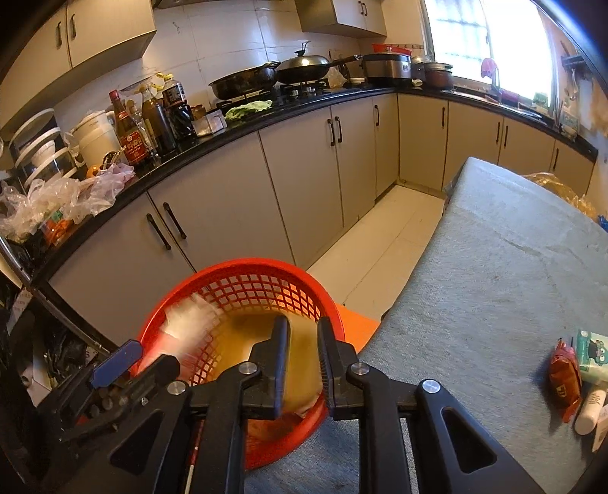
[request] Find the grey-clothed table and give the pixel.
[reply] (494, 285)
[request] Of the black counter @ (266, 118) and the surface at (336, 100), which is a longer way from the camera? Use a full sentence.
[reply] Of the black counter @ (266, 118) and the surface at (336, 100), the more distant from the viewpoint is the surface at (336, 100).
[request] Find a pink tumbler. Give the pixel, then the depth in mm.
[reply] The camera can't see the pink tumbler from here.
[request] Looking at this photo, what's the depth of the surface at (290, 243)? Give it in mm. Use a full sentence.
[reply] The surface at (290, 243) is at a depth of 1001 mm.
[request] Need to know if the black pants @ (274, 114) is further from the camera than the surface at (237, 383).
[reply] I can't find the black pants in this picture.
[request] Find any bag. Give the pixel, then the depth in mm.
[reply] (190, 319), 240 mm
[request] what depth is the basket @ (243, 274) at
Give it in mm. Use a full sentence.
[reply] The basket @ (243, 274) lies at roughly 251 mm from the camera.
